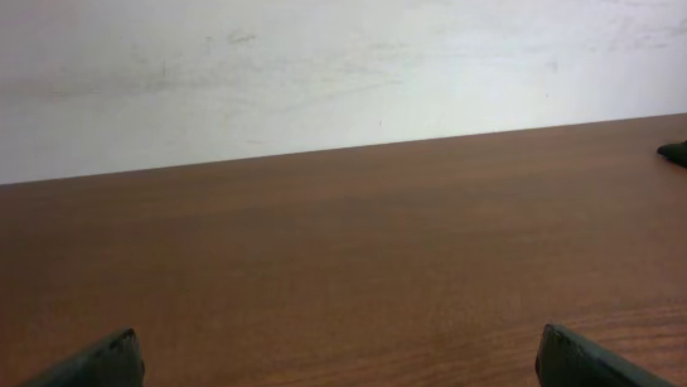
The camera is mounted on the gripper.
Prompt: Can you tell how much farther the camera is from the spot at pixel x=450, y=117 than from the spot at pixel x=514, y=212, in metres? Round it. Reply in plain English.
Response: Along the optical axis, the spot at pixel x=450, y=117 is offset behind the spot at pixel x=514, y=212 by 0.18 meters.

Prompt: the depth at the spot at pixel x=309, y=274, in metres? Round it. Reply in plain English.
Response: The spot at pixel x=309, y=274 lies at roughly 0.38 meters from the camera.

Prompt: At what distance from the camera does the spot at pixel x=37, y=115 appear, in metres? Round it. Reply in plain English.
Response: The camera sees the spot at pixel x=37, y=115 at a depth of 0.56 meters.

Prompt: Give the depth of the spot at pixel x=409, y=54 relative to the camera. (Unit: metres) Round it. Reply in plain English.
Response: The distance between the lens and the spot at pixel x=409, y=54 is 0.58 meters.

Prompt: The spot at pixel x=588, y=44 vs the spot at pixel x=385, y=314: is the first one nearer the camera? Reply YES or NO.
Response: NO

